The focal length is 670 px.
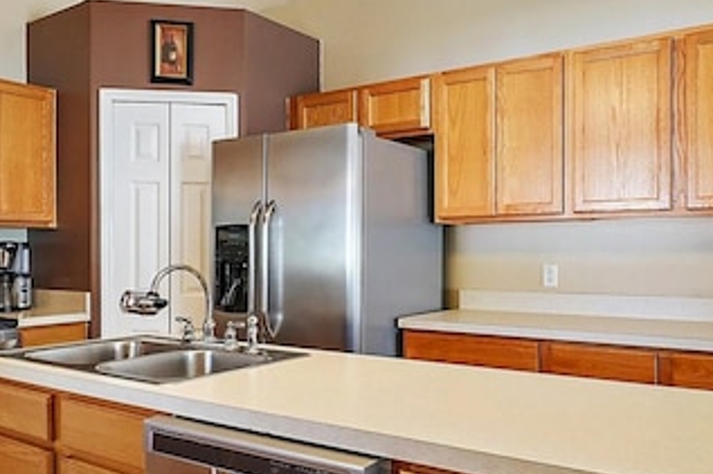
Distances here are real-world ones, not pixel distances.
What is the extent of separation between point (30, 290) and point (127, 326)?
63 cm

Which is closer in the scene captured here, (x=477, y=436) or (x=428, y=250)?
(x=477, y=436)

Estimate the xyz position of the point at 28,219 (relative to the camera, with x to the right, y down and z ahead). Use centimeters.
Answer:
(-179, -9, 378)

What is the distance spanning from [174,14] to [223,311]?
1.70 meters

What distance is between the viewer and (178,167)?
3.80 m

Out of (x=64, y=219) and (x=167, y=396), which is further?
(x=64, y=219)

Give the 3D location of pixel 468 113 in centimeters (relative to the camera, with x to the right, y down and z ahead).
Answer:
(57, -61, 333)

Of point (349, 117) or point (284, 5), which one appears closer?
point (349, 117)

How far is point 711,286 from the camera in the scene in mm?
2901

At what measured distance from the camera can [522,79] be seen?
3.15 metres

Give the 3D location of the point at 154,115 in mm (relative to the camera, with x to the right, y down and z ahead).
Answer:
(-1109, -667, 3802)

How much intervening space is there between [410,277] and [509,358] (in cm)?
75

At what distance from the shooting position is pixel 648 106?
9.19 ft

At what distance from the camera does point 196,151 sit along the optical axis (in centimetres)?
382

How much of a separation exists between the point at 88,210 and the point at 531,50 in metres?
2.51

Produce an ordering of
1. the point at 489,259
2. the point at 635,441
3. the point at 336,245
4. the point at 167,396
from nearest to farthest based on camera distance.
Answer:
the point at 635,441 → the point at 167,396 → the point at 336,245 → the point at 489,259

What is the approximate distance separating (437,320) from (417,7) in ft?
6.28

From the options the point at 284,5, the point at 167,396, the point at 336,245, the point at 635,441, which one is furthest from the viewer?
the point at 284,5

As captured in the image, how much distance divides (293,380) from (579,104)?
202 centimetres

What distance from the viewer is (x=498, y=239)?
357 centimetres

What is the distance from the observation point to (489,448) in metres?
1.07

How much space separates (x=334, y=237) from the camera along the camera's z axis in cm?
305

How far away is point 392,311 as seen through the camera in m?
3.19
